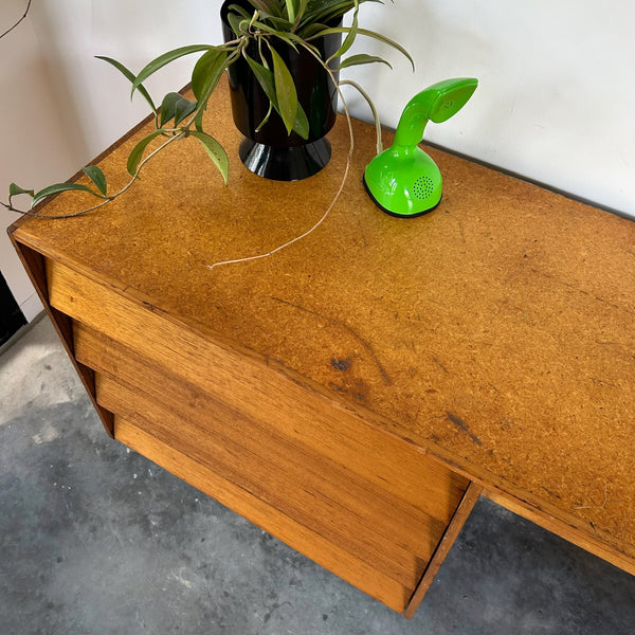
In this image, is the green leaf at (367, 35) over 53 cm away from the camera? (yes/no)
Yes

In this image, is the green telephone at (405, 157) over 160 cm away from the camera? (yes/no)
No

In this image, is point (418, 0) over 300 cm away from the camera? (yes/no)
No

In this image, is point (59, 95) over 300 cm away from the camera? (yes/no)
No

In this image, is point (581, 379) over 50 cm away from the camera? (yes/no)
Yes

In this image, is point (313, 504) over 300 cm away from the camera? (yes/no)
No

